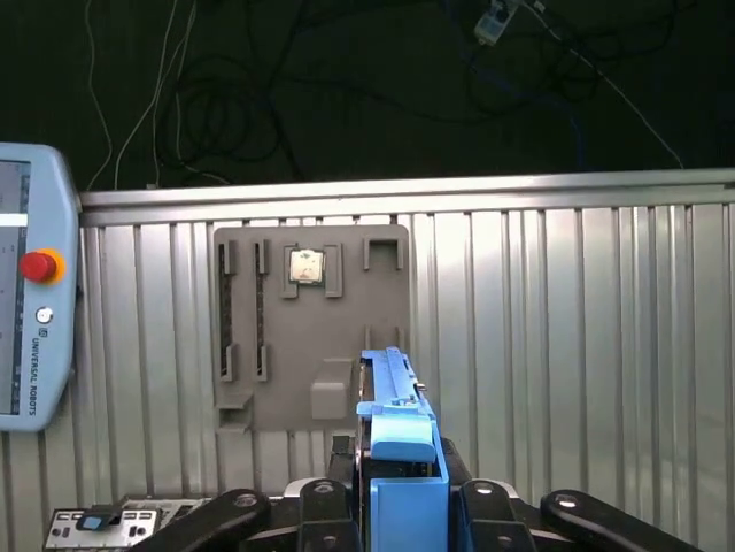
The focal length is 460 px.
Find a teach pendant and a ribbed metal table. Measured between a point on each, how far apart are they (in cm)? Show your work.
Teach pendant: at (30, 299), depth: about 45.6 cm
Ribbed metal table: at (552, 332), depth: about 49.0 cm
Gap across the image: about 54.5 cm
Depth gap = 49.0 - 45.6 = 3.4 cm
Total distance = sqrt(gap across the image^2 + depth gap^2) = sqrt(54.5^2 + 3.4^2) = 54.6 cm
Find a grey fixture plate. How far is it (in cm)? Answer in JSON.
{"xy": [277, 332], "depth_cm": 48.5}
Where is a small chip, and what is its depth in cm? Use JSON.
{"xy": [306, 265], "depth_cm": 47.0}
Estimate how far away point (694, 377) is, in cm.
49.0
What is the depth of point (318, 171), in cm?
130.8
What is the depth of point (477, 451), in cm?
49.5
